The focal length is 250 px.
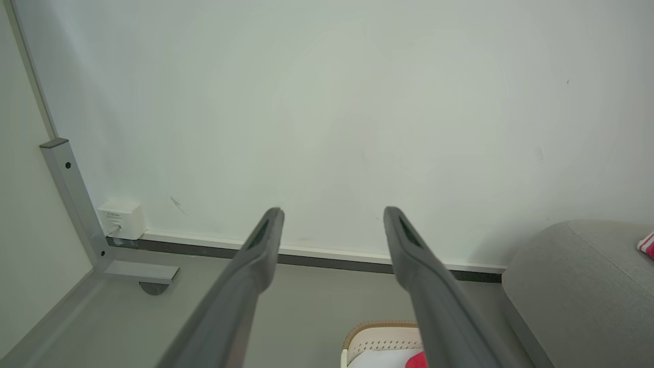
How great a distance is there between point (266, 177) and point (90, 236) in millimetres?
408

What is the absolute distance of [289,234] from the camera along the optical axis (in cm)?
71.7

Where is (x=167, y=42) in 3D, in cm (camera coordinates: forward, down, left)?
(48.2, -30.6, 32.1)

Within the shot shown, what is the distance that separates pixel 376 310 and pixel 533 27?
2.389 feet

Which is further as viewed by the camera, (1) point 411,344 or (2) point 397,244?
(1) point 411,344

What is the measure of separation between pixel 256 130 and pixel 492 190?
2.021 feet

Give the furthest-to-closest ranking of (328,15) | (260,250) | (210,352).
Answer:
(328,15) → (260,250) → (210,352)

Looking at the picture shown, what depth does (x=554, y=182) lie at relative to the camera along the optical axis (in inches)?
24.78

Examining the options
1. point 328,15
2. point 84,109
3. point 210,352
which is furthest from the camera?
point 84,109

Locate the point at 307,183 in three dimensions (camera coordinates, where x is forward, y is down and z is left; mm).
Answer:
(635, -31, 51)

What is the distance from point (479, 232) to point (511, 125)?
31.0 centimetres

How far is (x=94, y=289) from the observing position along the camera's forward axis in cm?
60.0

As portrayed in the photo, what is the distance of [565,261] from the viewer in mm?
492

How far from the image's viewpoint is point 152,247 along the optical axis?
720 mm

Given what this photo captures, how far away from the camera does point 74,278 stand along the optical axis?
1.678 feet

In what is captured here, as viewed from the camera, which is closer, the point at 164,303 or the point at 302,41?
the point at 302,41

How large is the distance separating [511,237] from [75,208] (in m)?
1.089

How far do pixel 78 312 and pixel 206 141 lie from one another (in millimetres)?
501

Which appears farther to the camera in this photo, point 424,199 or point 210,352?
point 424,199

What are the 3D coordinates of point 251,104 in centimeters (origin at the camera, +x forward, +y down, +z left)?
(54.0, -19.9, 16.5)

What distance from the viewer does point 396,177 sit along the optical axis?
2.059 feet

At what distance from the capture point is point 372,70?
0.507 meters

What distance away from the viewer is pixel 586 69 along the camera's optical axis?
496 millimetres
